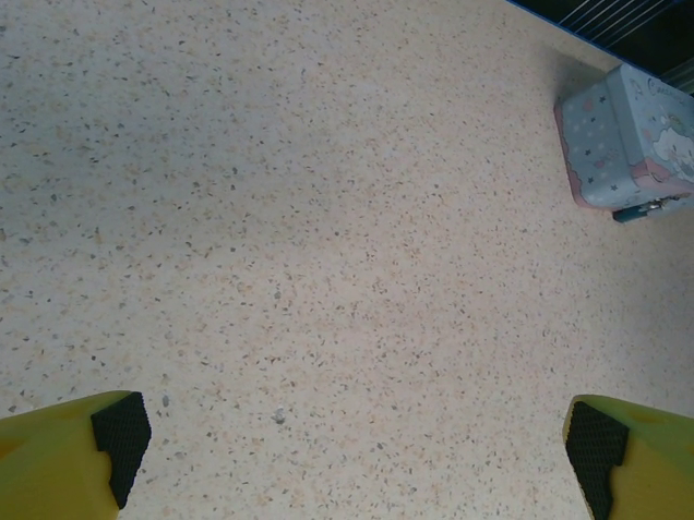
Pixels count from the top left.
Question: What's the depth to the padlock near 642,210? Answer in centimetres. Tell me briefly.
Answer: That's 46.7cm.

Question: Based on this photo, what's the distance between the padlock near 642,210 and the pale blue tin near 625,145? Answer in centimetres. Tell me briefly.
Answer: I'd say 10.0cm.

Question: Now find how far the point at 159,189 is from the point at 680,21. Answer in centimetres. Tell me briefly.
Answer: roughly 71.3cm

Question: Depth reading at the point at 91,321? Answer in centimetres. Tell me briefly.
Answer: 21.3cm from the camera.

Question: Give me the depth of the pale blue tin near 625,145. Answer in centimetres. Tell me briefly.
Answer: Close to 40.7cm.

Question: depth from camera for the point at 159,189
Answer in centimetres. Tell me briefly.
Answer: 24.5cm or so.

